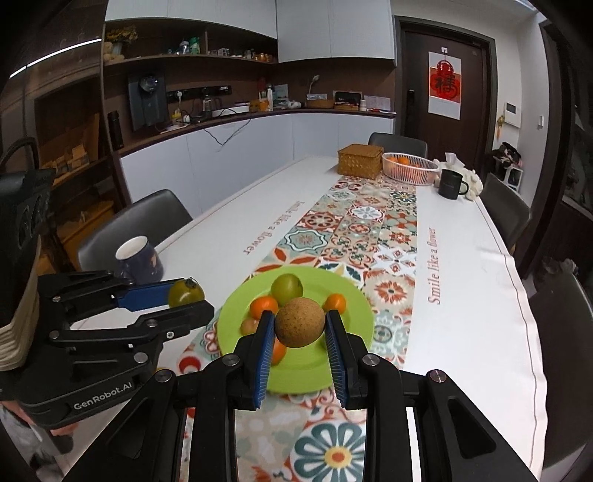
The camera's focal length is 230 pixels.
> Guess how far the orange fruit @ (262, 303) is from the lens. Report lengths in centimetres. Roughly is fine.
About 30 centimetres from the camera.
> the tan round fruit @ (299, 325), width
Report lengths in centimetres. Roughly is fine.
Maybe 3 centimetres.
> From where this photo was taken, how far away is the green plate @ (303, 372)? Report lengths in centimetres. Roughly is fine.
Around 25 centimetres.
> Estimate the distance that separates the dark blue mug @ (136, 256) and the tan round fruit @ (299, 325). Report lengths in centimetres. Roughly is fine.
They're about 38 centimetres apart.
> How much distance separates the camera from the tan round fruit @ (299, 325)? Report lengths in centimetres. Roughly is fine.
Roughly 11 centimetres from the viewpoint.
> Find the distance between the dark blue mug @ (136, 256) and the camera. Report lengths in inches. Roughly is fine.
13 inches, roughly.
